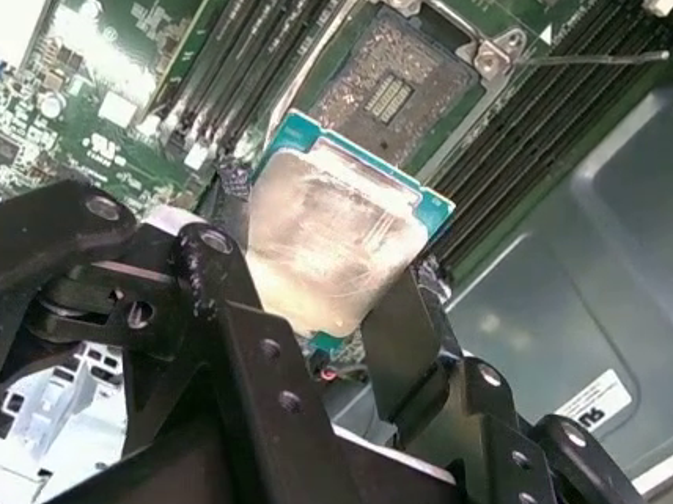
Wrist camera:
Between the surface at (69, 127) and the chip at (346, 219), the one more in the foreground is the chip at (346, 219).
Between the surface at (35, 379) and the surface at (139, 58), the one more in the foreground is the surface at (139, 58).
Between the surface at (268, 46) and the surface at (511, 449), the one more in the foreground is the surface at (511, 449).
